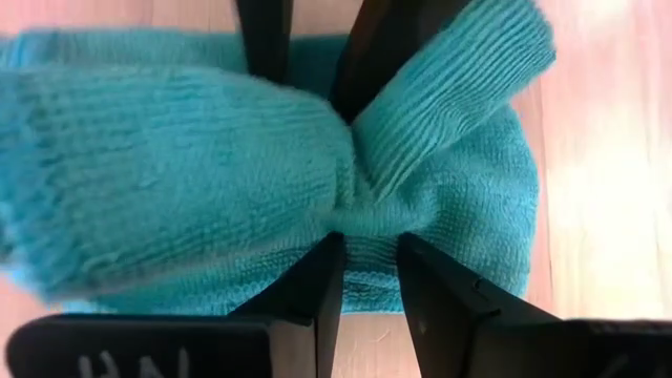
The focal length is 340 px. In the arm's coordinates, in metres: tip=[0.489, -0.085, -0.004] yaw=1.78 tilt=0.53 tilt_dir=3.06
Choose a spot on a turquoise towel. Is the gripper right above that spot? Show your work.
Turquoise towel: at (185, 168)
Where the gripper would land: (370, 251)
Gap right in the image: about -0.050 m
Gap up in the image: about 0.020 m
Image right, in the arm's axes = (cos(yaw), sin(yaw)) = (cos(1.78), sin(1.78)) = (-0.208, 0.978)
Image up, in the arm's axes = (-sin(yaw), cos(yaw)) = (-0.978, -0.208)
Move = gap right * image right + gap up * image up = -0.050 * (-0.208, 0.978) + 0.020 * (-0.978, -0.208) = (-0.009, -0.053) m
Target = tip + move = (0.489, -0.085) + (-0.009, -0.053) = (0.480, -0.138) m
Length of the move = sqrt((-0.009)^2 + (-0.053)^2) = 0.054 m
Lined up (within 0.02 m)? 0.054 >= 0.02, so no
